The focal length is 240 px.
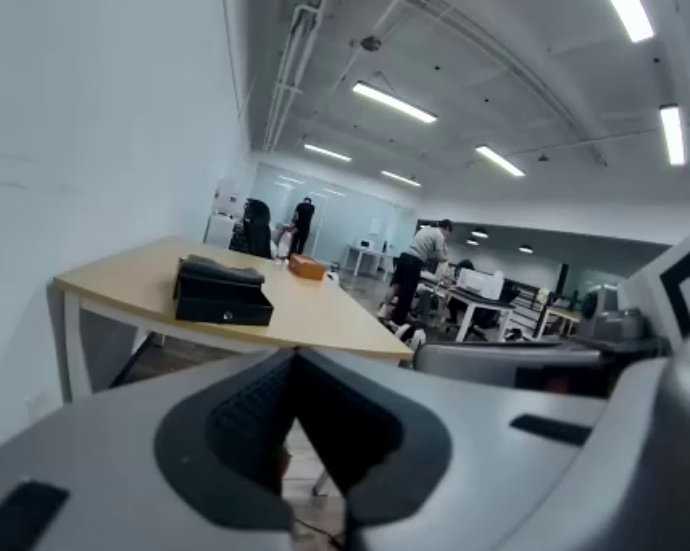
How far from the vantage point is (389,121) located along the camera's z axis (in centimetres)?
422.1

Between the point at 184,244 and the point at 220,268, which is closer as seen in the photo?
the point at 220,268

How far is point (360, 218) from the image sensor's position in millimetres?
5035

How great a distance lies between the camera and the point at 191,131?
3.406 feet

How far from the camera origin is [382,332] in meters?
0.830

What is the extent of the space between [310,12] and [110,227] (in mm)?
2193

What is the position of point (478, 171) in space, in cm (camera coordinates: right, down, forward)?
(323.0, -230.4, 526.7)

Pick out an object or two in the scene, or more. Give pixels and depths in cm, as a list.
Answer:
- black box [223,290]: 63.1 cm
- orange box [307,268]: 126.2 cm
- counter [313,321]: 75.3 cm

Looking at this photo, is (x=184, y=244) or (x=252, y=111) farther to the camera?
(x=252, y=111)

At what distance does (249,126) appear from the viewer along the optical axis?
3191 millimetres

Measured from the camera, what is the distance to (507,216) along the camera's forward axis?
477.4 centimetres

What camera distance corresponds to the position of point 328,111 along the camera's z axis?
4.205 metres

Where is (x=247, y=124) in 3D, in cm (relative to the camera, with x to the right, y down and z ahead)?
(-138.8, -224.0, 296.0)

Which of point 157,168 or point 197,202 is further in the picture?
point 197,202

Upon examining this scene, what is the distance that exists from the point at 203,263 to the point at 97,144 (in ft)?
1.528

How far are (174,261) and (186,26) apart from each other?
3.258ft

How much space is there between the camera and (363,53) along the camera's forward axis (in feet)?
8.222

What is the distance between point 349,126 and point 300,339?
17.055 ft
